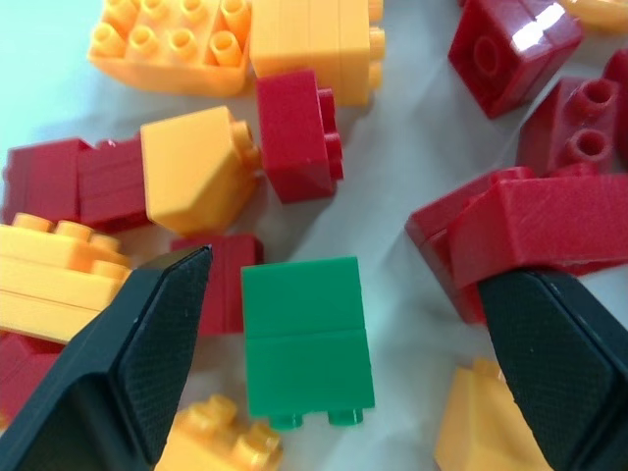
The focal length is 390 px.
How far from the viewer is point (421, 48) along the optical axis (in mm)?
143

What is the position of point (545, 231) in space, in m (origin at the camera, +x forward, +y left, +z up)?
(0.078, -0.047, 0.001)

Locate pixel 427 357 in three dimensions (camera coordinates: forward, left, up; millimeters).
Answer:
(120, -35, -38)

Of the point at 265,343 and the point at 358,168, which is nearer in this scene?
the point at 265,343

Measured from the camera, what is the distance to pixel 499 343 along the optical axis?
0.08m

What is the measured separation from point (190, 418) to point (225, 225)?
0.06 m

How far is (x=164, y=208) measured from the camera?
0.356 ft

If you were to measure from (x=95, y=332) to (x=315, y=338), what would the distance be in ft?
0.17

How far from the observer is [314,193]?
0.13 meters

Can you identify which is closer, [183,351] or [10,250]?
[183,351]

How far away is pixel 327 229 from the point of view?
0.434 feet

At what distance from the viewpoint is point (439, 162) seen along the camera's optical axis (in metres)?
0.13

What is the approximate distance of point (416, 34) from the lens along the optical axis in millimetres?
145

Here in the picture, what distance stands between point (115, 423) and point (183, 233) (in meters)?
0.07

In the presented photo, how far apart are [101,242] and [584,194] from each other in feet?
0.42

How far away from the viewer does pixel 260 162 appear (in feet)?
0.41

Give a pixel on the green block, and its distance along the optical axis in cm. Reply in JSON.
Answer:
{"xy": [306, 348], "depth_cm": 9.6}

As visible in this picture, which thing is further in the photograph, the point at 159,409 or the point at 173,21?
the point at 173,21
